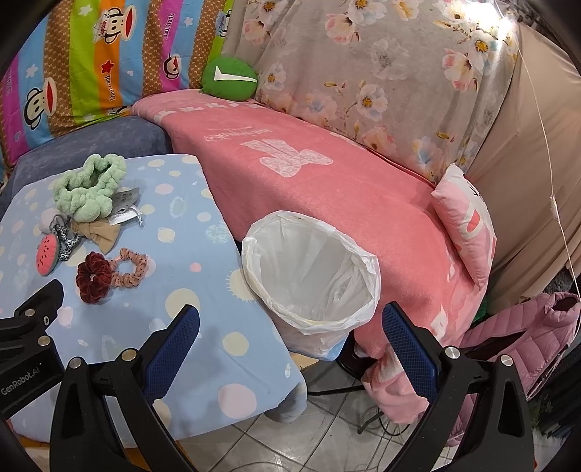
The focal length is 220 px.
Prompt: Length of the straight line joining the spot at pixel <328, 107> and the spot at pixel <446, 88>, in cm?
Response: 60.5 cm.

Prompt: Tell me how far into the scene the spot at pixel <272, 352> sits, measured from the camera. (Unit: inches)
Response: 11.0 in.

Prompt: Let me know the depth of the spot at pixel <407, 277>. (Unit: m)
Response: 0.426 m.

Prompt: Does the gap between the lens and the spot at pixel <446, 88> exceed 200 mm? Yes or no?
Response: Yes.

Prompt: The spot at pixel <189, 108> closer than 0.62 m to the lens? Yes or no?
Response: No.

